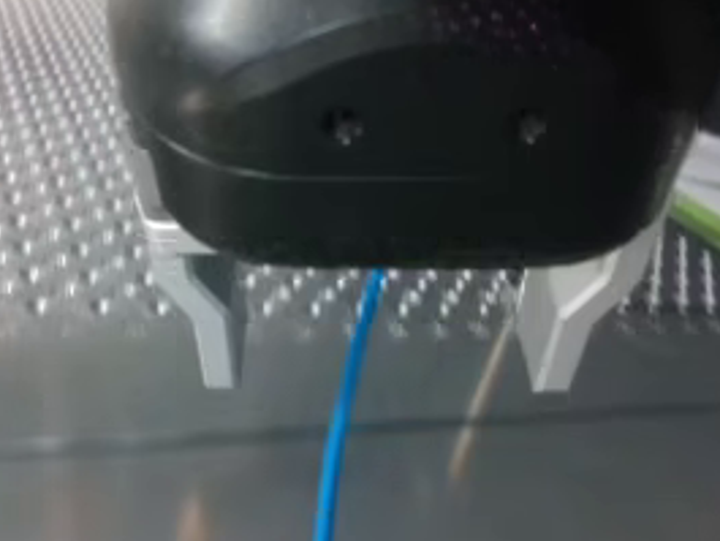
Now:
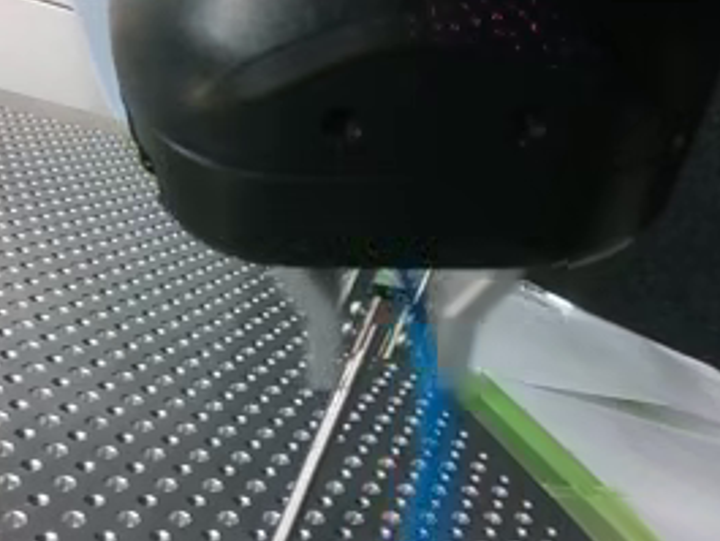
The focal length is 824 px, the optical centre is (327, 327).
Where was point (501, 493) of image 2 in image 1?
[681, 249]
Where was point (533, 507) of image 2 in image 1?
[712, 257]
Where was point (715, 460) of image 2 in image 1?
out of view
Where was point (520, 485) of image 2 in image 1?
[696, 244]
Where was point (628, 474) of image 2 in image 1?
out of view
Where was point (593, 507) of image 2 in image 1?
out of view
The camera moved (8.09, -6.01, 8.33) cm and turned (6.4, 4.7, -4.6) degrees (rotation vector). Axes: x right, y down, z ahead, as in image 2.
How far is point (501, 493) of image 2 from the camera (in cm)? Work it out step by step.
Match in image 1: (681, 249)
Lens distortion: small
Without the rotation = (681, 249) rotated by (-6.4, -4.7, 4.6) degrees = (604, 367)
Shift in y = 367 − 493 = -126 px
Pixels from centre = 367 − 327 = 40 px
Depth = (focal length × move down − pixels from centre × move ahead) ÷ shift = (824 × (-6.01) − 40 × 8.33) ÷ (-126) = (-4952.24 − 333.2) ÷ (-126) = -5285.44 ÷ (-126) = 41.9 cm
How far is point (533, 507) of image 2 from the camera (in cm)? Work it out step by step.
Match in image 1: (712, 257)
Lens distortion: small
Without the rotation = (712, 257) rotated by (-6.4, -4.7, 4.6) degrees = (633, 377)
Shift in y = 377 − 507 = -130 px
Pixels from centre = 377 − 327 = 50 px
Depth = (focal length × move down − pixels from centre × move ahead) ÷ shift = (824 × (-6.01) − 50 × 8.33) ÷ (-130) = (-4952.24 − 416.5) ÷ (-130) = -5368.74 ÷ (-130) = 41.3 cm
